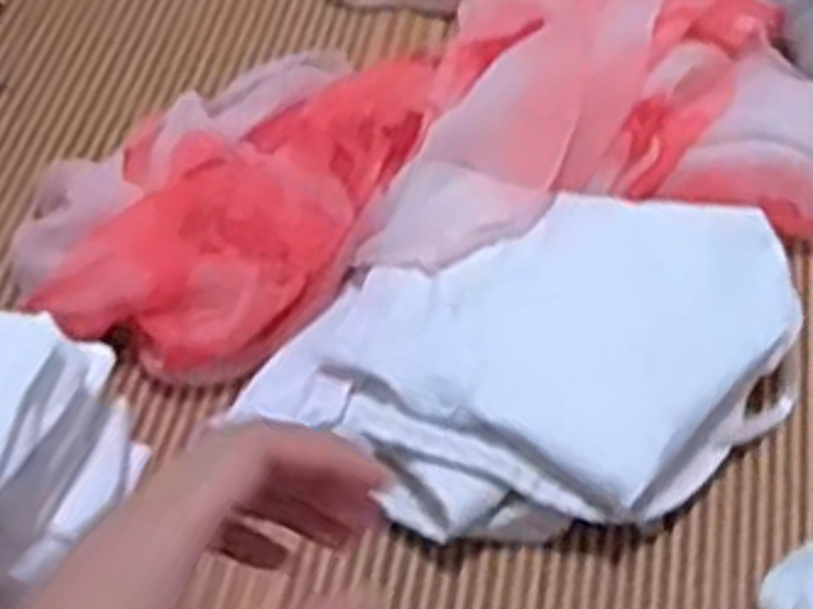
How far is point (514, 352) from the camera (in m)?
0.537
